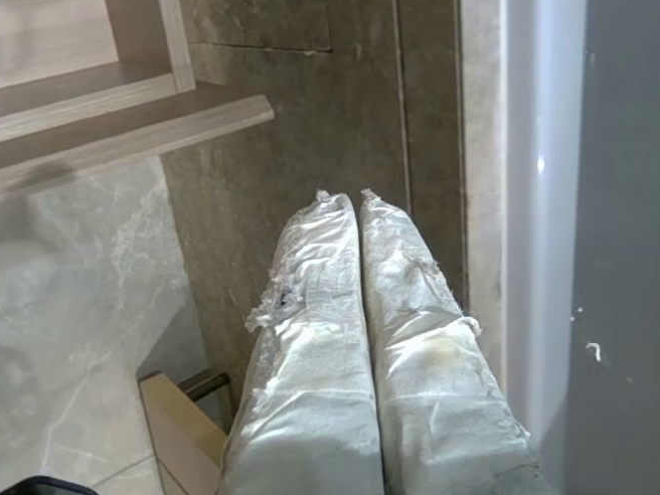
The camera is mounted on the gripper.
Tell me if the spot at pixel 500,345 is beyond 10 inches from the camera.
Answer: yes
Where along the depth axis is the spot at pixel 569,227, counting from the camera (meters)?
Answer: 0.537
